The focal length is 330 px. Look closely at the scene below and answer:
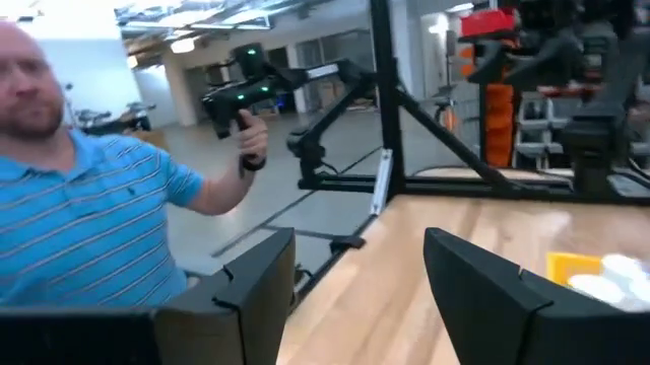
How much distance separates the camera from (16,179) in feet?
1.87

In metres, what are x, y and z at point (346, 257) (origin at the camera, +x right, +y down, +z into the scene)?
(0.033, 0.118, 0.541)

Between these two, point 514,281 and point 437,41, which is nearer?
point 514,281

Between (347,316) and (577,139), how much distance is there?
0.46 metres

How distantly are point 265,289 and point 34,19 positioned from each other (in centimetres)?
606.9

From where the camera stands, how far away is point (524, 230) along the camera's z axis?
52.7 centimetres

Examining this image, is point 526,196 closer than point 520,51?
No

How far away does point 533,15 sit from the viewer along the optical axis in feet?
1.37

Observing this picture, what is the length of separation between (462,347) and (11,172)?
2.492 feet

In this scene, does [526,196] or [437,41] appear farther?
[437,41]

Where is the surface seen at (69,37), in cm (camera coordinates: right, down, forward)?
(-356.8, -205.7, 452.6)

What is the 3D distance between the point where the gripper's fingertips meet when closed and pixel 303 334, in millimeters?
332

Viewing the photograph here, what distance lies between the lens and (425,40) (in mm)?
4902

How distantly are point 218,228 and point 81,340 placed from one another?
9.583 feet

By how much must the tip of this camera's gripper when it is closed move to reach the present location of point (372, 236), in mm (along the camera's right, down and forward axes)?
(71, 74, 481)

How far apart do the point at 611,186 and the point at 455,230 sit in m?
0.28

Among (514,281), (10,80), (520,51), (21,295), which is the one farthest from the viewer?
(21,295)

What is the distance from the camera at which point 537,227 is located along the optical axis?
530 millimetres

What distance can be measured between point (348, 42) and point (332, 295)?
5.12 metres

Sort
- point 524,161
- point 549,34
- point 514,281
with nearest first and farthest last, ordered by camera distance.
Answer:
1. point 514,281
2. point 549,34
3. point 524,161

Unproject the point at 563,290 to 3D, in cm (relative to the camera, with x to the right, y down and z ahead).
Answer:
(4.6, 2.1, 6.3)

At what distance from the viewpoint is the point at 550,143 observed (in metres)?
1.94

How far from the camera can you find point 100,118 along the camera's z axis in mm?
4798

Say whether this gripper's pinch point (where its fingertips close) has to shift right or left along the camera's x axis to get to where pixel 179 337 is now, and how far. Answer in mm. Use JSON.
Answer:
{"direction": "left", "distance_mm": 29}

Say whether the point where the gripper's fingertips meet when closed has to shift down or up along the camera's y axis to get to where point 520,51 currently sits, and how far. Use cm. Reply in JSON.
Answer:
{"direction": "up", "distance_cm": 20.2}

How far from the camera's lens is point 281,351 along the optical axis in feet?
1.24

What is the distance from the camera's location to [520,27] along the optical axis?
44.7 centimetres
